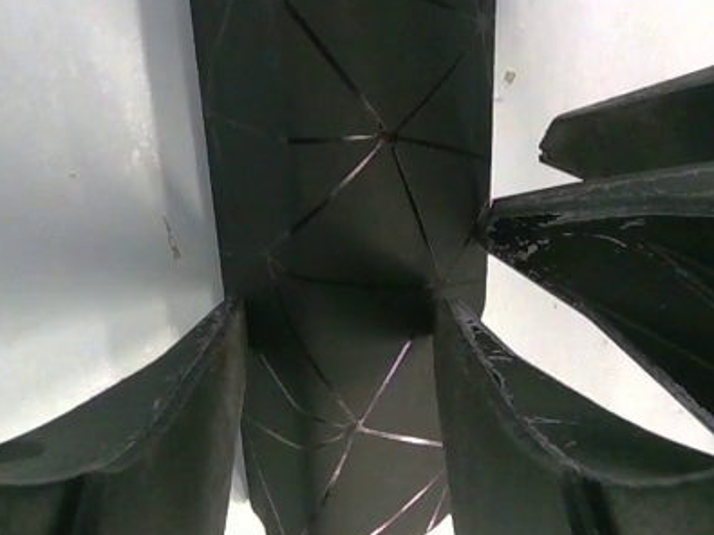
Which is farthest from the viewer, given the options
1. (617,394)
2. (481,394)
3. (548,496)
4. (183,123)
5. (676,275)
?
(617,394)

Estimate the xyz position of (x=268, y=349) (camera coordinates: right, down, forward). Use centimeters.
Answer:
(-1.8, 1.6, 14.4)

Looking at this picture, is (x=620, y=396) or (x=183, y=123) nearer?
(x=183, y=123)

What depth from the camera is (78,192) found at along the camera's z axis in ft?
0.428

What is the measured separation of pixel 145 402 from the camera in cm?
9.2

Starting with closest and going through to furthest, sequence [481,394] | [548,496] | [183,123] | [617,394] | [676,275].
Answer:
[548,496] → [481,394] → [676,275] → [183,123] → [617,394]

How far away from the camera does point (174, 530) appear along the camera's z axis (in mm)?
86

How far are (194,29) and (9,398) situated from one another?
3.10 inches

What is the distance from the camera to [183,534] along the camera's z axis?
0.090m

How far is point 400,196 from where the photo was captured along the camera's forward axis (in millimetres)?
135

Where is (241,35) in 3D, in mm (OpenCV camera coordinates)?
(-20, -40, 119)

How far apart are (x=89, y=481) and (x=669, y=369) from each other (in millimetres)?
104

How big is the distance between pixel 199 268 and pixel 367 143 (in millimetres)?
49

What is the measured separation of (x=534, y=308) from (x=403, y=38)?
136mm

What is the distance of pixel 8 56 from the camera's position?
11.5cm

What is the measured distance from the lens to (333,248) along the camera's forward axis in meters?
0.133

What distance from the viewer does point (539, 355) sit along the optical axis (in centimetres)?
24.9

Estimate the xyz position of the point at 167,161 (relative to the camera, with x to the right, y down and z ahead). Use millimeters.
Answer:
(-38, -21, 139)

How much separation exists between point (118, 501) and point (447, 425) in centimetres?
7.3

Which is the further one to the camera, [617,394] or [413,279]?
[617,394]

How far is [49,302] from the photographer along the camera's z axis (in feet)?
0.440

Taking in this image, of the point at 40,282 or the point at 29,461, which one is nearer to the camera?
the point at 29,461

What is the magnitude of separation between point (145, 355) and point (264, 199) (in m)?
0.047
